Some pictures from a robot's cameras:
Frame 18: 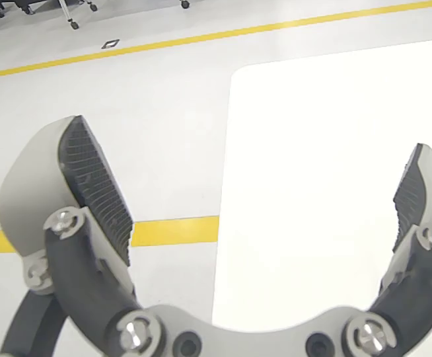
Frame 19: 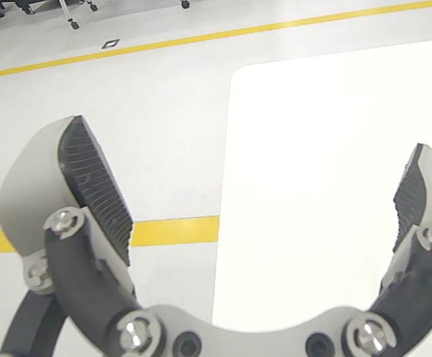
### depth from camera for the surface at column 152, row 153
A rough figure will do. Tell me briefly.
1503 millimetres, roughly.

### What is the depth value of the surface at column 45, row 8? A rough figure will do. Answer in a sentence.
Its depth is about 3382 millimetres.

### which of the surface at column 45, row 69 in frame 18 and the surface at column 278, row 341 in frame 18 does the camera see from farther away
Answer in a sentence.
The surface at column 45, row 69 in frame 18 is further.

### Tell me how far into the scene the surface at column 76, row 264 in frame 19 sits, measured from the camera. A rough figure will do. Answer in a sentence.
The camera is 81 millimetres from the surface at column 76, row 264 in frame 19.

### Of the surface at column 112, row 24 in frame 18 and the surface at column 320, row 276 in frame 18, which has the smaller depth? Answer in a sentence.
The surface at column 320, row 276 in frame 18 is closer to the camera.

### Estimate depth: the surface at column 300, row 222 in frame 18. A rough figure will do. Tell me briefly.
Around 315 millimetres.

